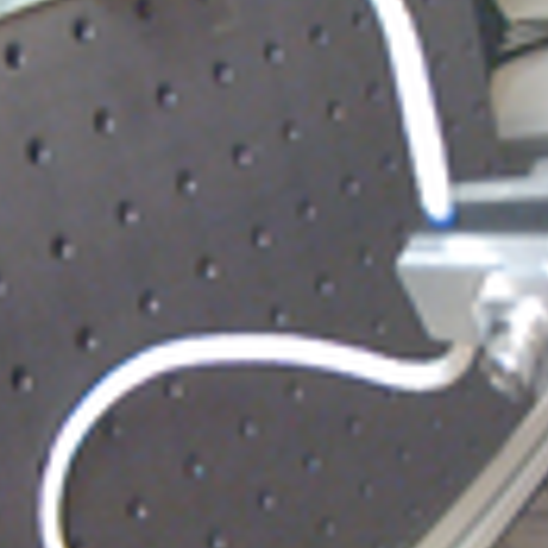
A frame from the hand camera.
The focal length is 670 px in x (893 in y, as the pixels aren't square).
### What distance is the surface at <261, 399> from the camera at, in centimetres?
27.4

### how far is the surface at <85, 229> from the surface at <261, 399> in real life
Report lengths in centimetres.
9.0

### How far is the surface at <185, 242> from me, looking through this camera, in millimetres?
253

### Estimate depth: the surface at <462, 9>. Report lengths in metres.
0.340

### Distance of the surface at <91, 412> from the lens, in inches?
8.8

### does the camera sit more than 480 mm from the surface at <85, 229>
nope

